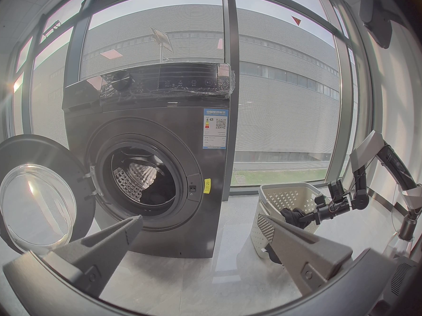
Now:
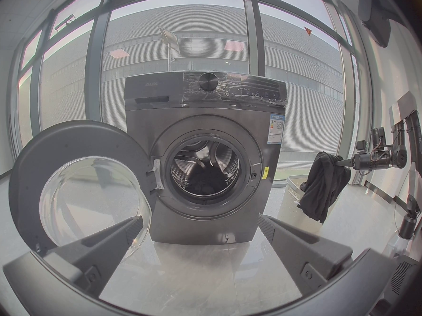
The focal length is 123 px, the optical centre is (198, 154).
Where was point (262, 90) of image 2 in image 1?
[186, 78]
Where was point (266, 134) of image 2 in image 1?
[200, 136]
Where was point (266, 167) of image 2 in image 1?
[207, 179]
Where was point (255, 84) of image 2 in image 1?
[177, 73]
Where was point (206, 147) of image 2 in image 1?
hidden
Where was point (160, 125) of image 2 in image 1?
[88, 132]
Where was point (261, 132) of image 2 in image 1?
[192, 135]
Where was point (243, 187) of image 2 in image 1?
[183, 201]
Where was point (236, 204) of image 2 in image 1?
[178, 219]
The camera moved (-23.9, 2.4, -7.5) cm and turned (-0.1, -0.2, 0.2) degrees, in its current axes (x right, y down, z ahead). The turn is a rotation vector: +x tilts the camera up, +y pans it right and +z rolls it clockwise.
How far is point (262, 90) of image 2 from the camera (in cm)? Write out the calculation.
In image 1: (186, 78)
Lens distortion: too large to triangulate
Estimated depth: about 35.5 cm
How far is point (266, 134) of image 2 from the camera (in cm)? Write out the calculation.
In image 1: (200, 136)
Lens distortion: too large to triangulate
Estimated depth: about 40.5 cm
